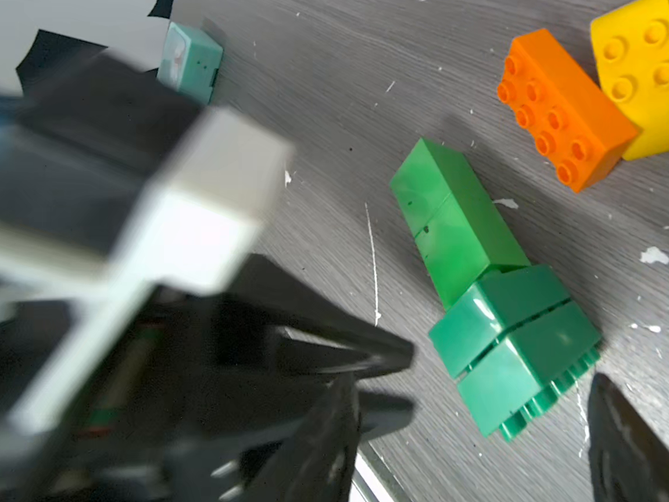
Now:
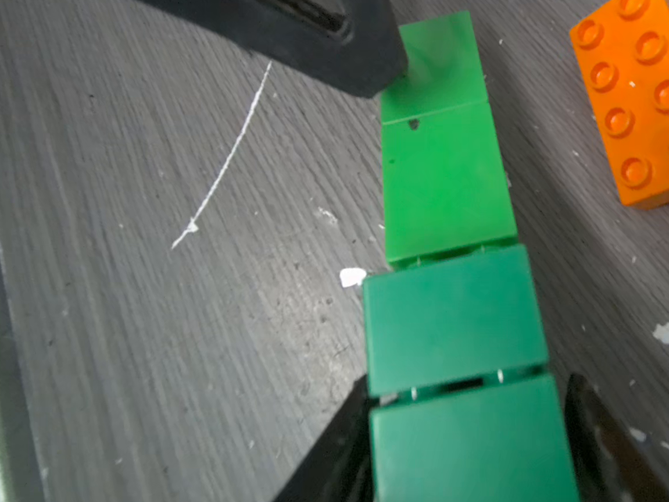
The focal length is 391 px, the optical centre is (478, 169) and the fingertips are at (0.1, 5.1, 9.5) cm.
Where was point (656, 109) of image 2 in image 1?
[553, 130]
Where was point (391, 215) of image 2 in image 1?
[437, 282]
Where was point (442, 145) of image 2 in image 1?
[443, 234]
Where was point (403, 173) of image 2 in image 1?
[434, 259]
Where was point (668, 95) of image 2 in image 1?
[557, 117]
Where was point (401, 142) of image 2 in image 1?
[425, 243]
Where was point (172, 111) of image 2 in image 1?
[338, 257]
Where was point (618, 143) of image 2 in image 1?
[551, 157]
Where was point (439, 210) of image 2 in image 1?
[457, 270]
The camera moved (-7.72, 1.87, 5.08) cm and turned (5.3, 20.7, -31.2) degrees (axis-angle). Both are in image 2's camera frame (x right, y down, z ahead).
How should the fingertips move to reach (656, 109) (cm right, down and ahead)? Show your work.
Same point in image 1: (553, 130)
Lens distortion: small
Without the rotation = (553, 130) rotated by (-5.3, -20.7, 31.2) degrees = (417, 171)
Disparity in x = 417 - 656 = -239 px
Pixels from centre = 417 - 478 = -61 px
Depth = (focal length · move right - pixels from centre · move ahead) / disparity = (391 · (-7.72) - (-61) · 5.08) / (-239) = (-3018.52 - (-309.88)) / (-239) = -2708.64 / (-239) = 11.3 cm
Right of the camera = (x - centre x) · depth / focal length = (656 - 478) · 11.3 / 391 = 5.1 cm
Down from the camera = (y - centre y) · depth / focal length = (109 - 169) · 11.3 / 391 = -1.7 cm
Offset = (right, down, depth) - fingertips = (5.1, -1.7, 11.3) - (0.1, 5.1, 9.5) = (5.0, -6.8, 1.8) cm
Between the fingers? no
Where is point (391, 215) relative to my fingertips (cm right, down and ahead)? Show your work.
Same point in image 1: (437, 282)
Lens distortion: small
Without the rotation = (437, 282) rotated by (-5.3, -20.7, 31.2) degrees = (208, 253)
Disparity in x = 208 - 391 = -183 px
Pixels from centre = 208 - 478 = -270 px
Depth = (focal length · move right - pixels from centre · move ahead) / disparity = (391 · (-7.72) - (-270) · 5.08) / (-183) = (-3018.52 - (-1371.6)) / (-183) = -1646.92 / (-183) = 9.0 cm
Right of the camera = (x - centre x) · depth / focal length = (391 - 478) · 9.0 / 391 = -2.0 cm
Down from the camera = (y - centre y) · depth / focal length = (215 - 169) · 9.0 / 391 = 1.1 cm
Offset = (right, down, depth) - fingertips = (-2.0, 1.1, 9.0) - (0.1, 5.1, 9.5) = (-2.1, -4.0, -0.5) cm
Between the fingers? no
